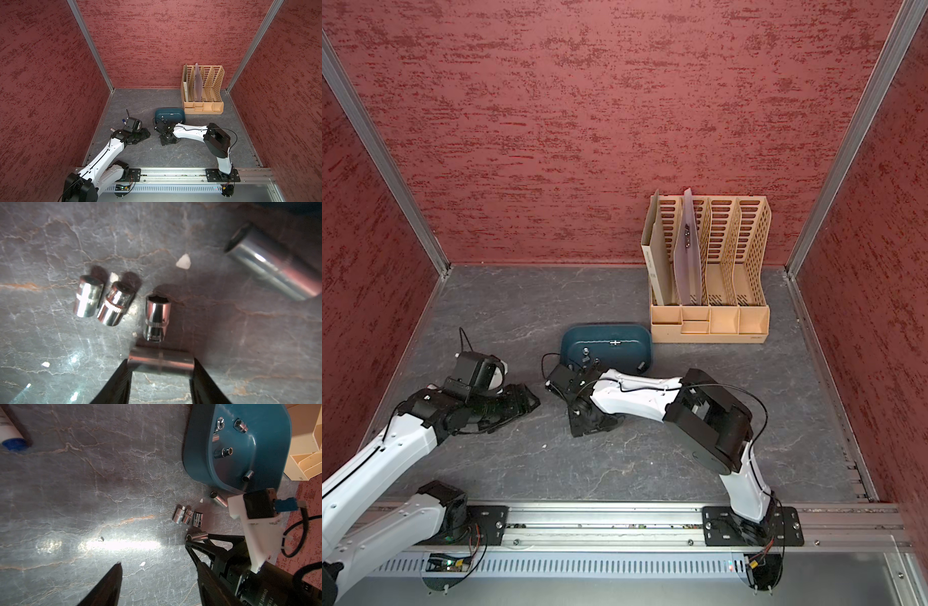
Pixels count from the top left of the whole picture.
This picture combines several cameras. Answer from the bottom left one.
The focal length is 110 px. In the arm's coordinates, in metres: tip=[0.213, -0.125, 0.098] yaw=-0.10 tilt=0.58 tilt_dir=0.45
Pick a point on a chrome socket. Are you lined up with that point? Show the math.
Chrome socket: at (198, 535)
Going straight down, the gripper lands at: (130, 530)
Offset right in the picture ≈ 0.130 m
Offset up in the picture ≈ -0.032 m
Picture right, in the arm's axes = (cos(yaw), sin(yaw)) = (cos(-0.10), sin(-0.10)) = (0.995, -0.100)
Picture up, in the arm's axes = (-sin(yaw), cos(yaw)) = (0.100, 0.995)
Move = offset right × picture right + offset up × picture up = 0.130 × (0.995, -0.100) + (-0.032) × (0.100, 0.995) = (0.126, -0.045) m
Goal = tip + move = (0.213, -0.125) + (0.126, -0.045) = (0.339, -0.170) m
Distance to move = √(0.126² + (-0.045)²) = 0.134 m
Lined up (within 0.02 m)? 0.134 ≥ 0.02, so no
